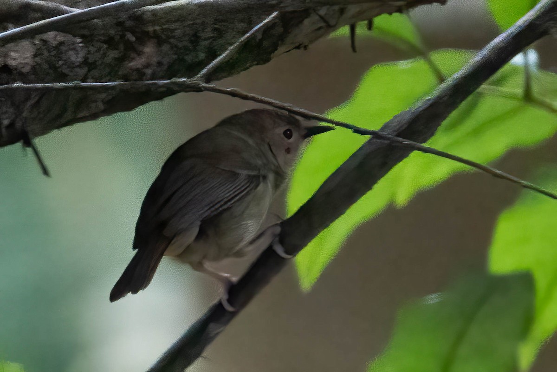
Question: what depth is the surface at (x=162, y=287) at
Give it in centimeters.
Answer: The surface at (x=162, y=287) sits about 27.9 centimeters away.

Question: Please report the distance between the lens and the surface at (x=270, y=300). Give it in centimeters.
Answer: It's roughly 28.9 centimeters from the lens.

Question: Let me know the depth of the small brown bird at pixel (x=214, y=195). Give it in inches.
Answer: Roughly 10.9 inches.

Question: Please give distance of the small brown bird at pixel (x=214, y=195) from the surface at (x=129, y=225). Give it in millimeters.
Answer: approx 36 millimeters

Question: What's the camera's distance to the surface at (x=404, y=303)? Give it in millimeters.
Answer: Depth: 301 millimeters.

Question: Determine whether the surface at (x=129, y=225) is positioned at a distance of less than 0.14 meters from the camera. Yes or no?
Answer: no

